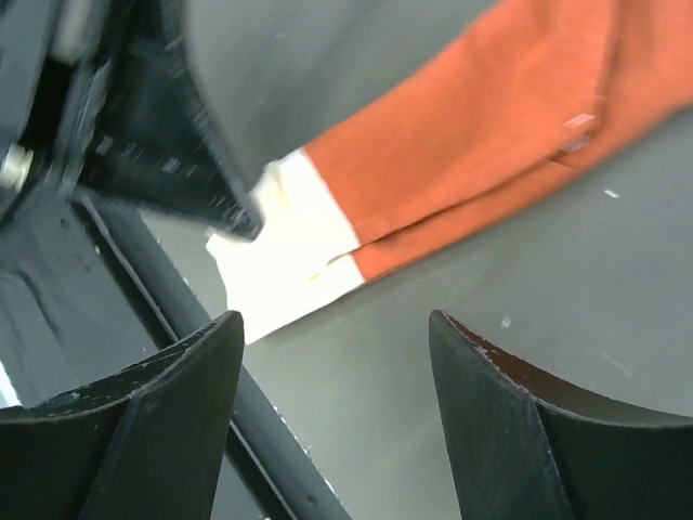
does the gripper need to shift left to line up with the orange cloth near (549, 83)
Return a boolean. false
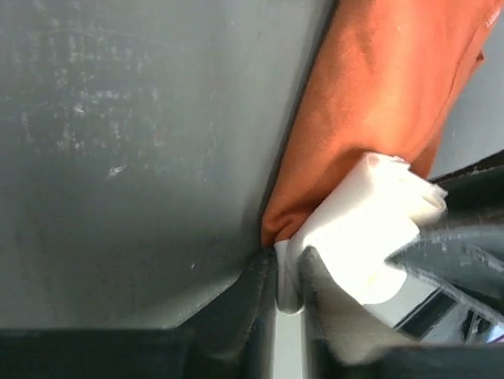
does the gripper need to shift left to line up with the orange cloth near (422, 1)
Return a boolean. false
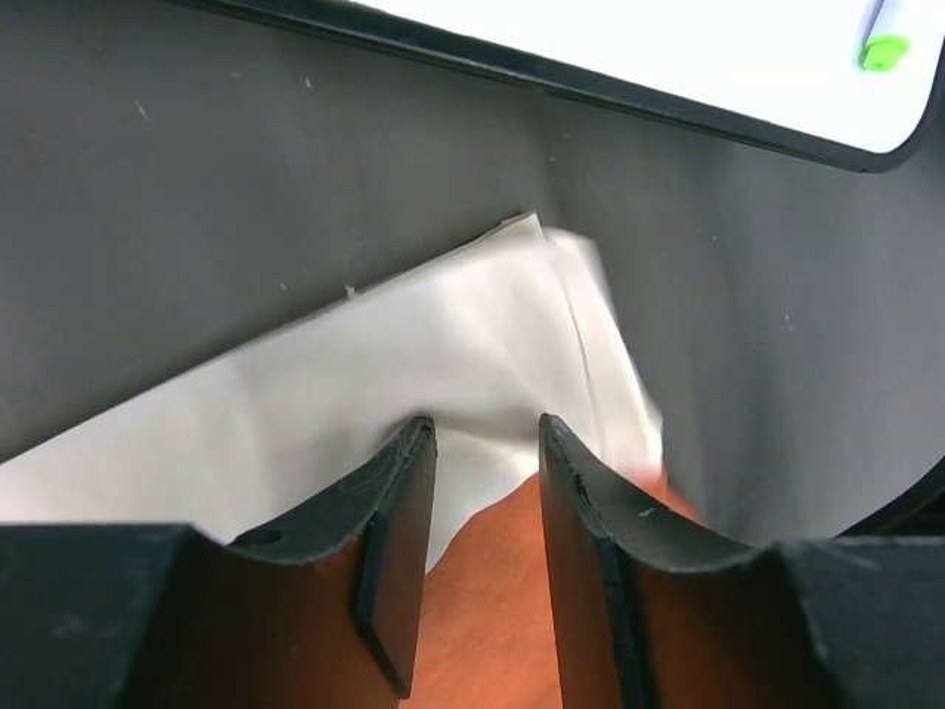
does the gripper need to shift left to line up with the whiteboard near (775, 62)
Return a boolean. false
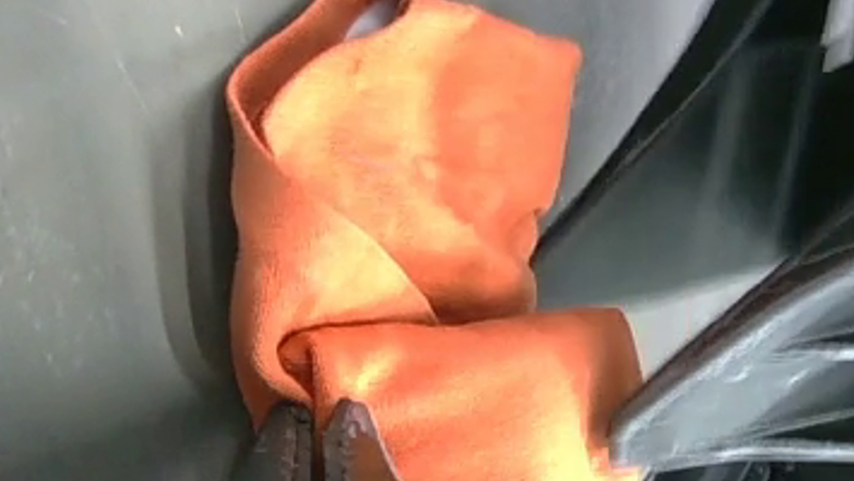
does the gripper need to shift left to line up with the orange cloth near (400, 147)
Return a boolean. false
